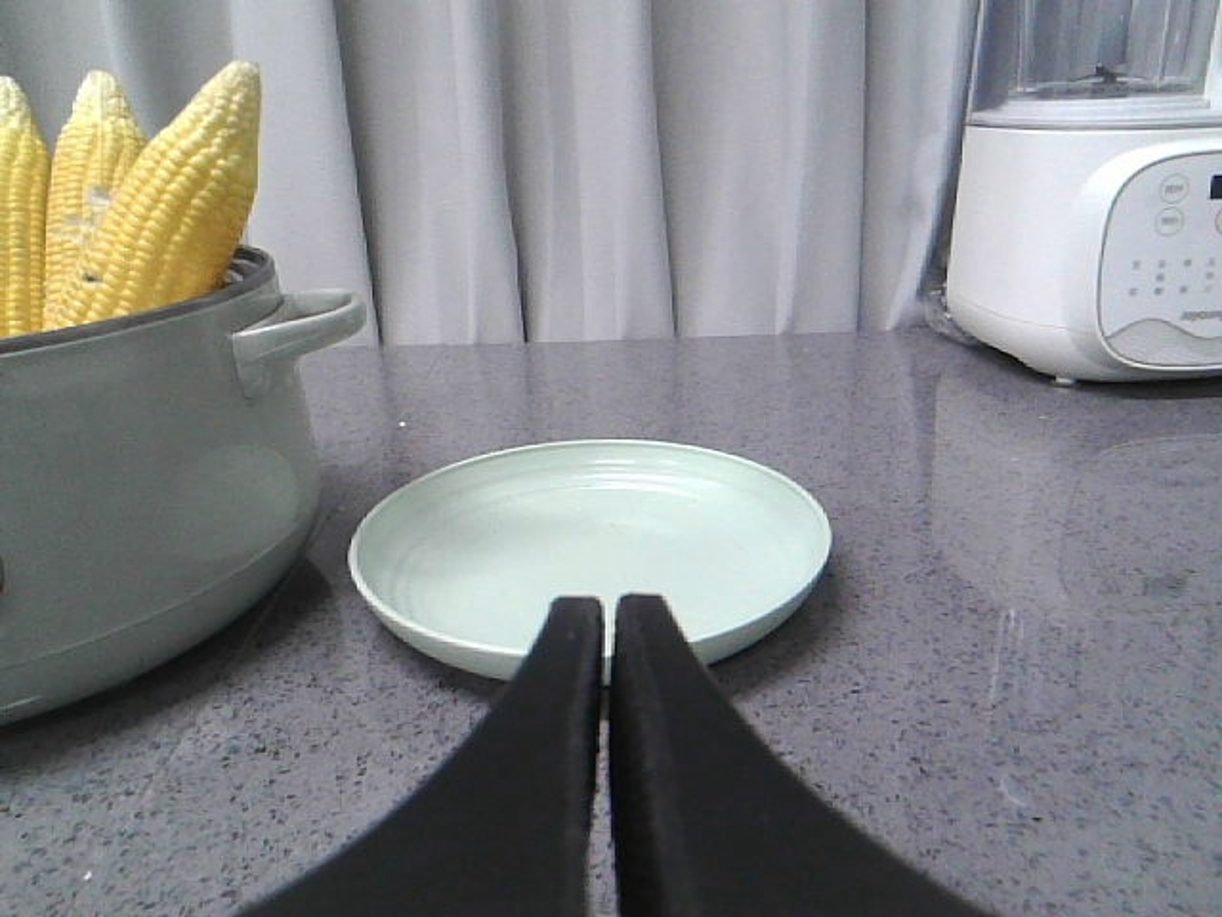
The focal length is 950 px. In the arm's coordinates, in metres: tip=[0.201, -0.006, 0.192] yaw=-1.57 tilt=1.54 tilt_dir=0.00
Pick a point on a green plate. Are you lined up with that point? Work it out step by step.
Green plate: at (575, 526)
Where the gripper would land if lowered vertically: below the picture
Gap right in the picture ≈ -0.020 m
Gap up in the picture ≈ 0.291 m
Picture right, in the arm's axes = (cos(yaw), sin(yaw)) = (cos(-1.57), sin(-1.57)) = (0.001, -1.000)
Picture up, in the arm's axes = (-sin(yaw), cos(yaw)) = (1.000, 0.001)
Move = gap right × picture right + gap up × picture up = -0.020 × (0.001, -1.000) + 0.291 × (1.000, 0.001) = (0.291, 0.020) m
Goal = tip + move = (0.201, -0.006) + (0.291, 0.020) = (0.492, 0.014) m
Length of the move = √(0.291² + 0.020²) = 0.292 m
Lined up (within 0.02 m)? 0.292 ≥ 0.02, so no
